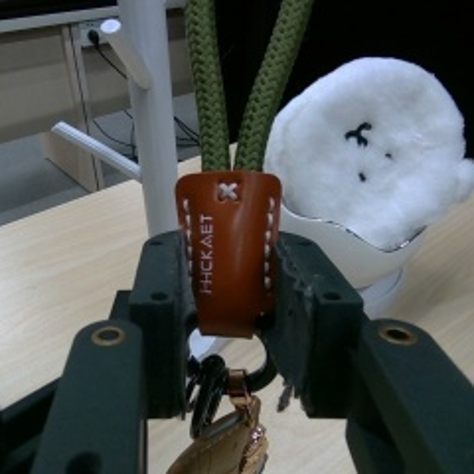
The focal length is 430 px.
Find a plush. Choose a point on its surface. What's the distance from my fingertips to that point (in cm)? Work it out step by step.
Where the fingertips would meet: pixel (230, 265), depth ≈ 11.4 cm
Plush: pixel (372, 166), depth ≈ 29.2 cm
Forward = object depth - fingertip depth = 29.2 - 11.4 = 17.8 cm
Right of the fingertips ≈ 11.2 cm
Down from the fingertips ≈ -5.6 cm
Distance = √(forward² + right² + down²) = √(17.8² + 11.2² + (-5.6)²) = 21.8 cm
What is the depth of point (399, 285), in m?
0.33
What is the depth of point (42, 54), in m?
1.47
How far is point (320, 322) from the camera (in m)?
0.07
